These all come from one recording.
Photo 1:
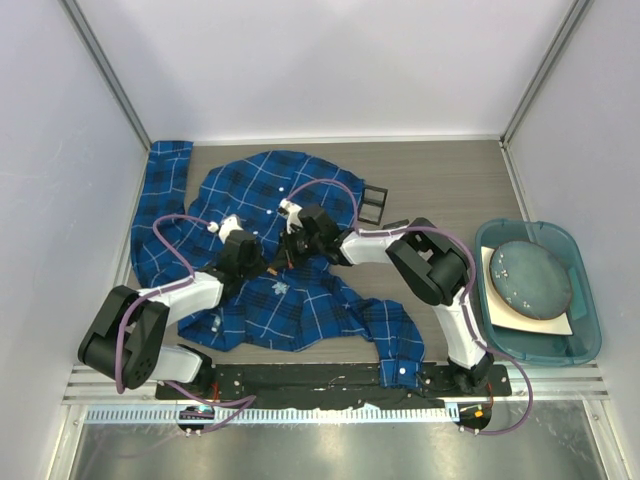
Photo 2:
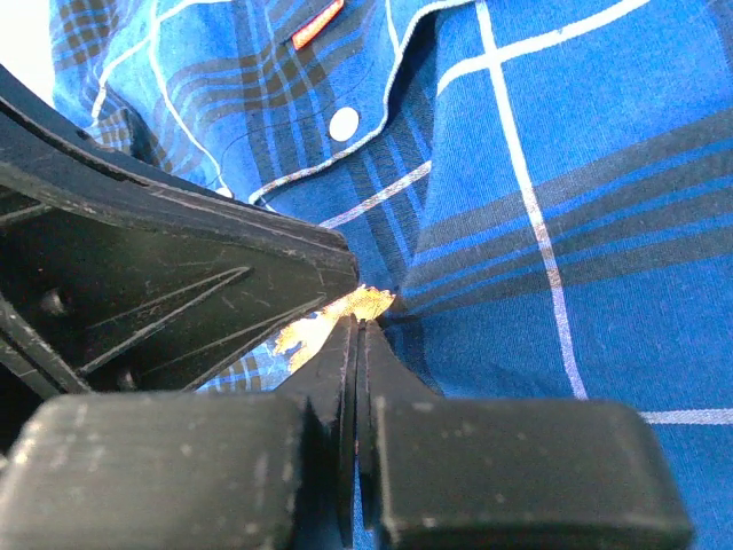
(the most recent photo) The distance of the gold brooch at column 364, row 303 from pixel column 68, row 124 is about 9.8 cm.
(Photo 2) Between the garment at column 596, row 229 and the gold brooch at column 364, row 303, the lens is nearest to the garment.
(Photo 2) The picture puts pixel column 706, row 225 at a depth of 10.1 cm.
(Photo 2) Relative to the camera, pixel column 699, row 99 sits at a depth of 9.9 cm.
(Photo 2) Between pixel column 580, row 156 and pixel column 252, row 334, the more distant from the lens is pixel column 252, row 334.
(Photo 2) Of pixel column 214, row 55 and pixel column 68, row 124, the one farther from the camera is pixel column 214, row 55.
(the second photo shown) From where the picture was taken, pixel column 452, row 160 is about 12.5 cm away.
